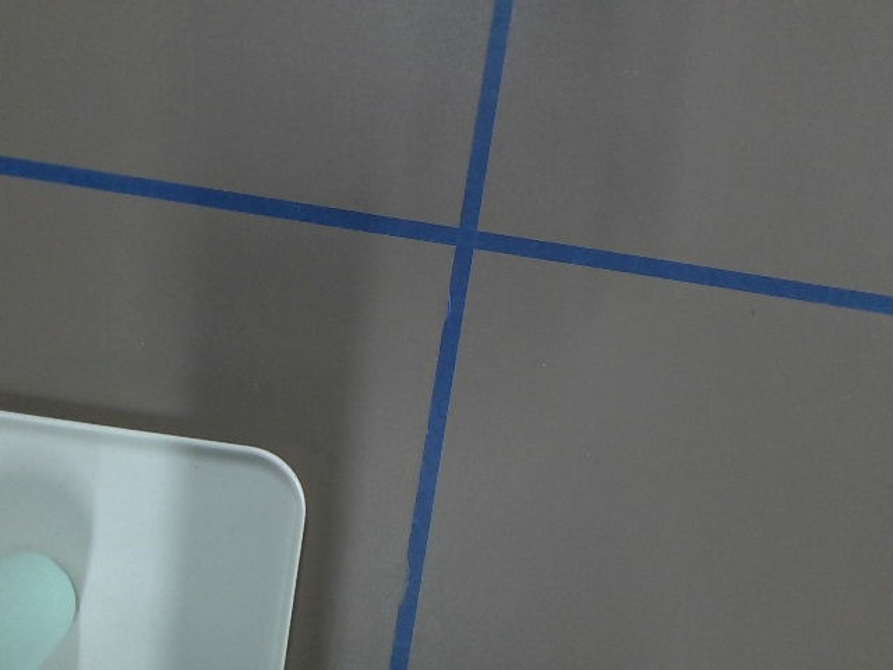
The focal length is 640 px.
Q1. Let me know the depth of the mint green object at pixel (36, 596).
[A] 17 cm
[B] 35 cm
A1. B

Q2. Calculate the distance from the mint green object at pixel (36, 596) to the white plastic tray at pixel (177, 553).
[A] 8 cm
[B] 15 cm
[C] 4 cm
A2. A

